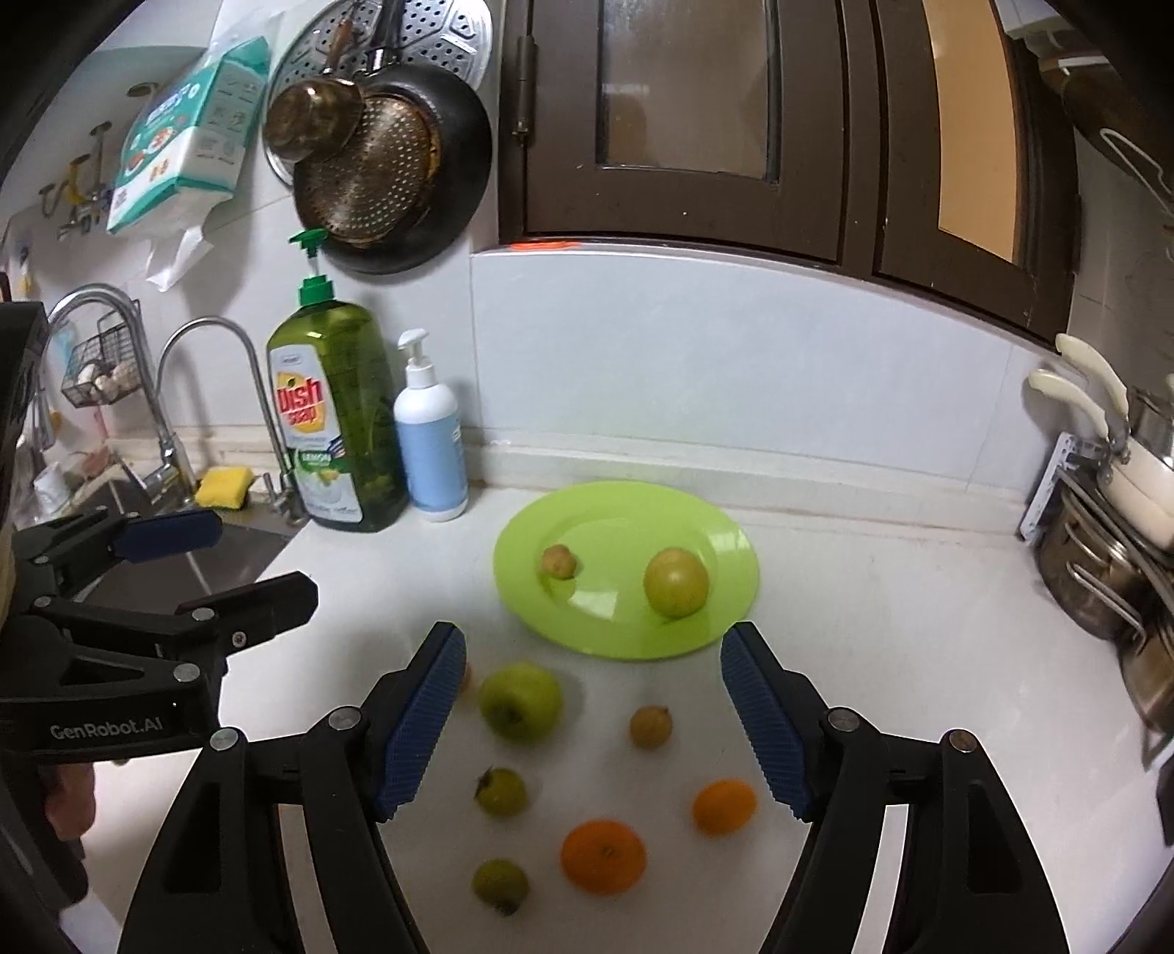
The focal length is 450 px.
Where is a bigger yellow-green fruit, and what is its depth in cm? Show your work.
Position in the image: (674, 577)
Edges: (660, 551), (691, 613)
Apparent span = √((691 − 660)² + (613 − 551)²) = 69 px
Physical span ≈ 5.1 cm
Depth = focal length × physical span ÷ apparent span = 450 × 5.1 ÷ 69 = 33.3 cm
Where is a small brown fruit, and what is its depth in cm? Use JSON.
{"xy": [650, 726], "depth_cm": 24.3}
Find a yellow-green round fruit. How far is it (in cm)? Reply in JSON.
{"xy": [499, 793], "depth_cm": 20.1}
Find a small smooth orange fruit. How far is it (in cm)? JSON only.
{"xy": [605, 859], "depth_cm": 16.5}
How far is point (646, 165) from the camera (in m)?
0.369
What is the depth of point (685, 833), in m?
0.202
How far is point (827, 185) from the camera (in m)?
0.337
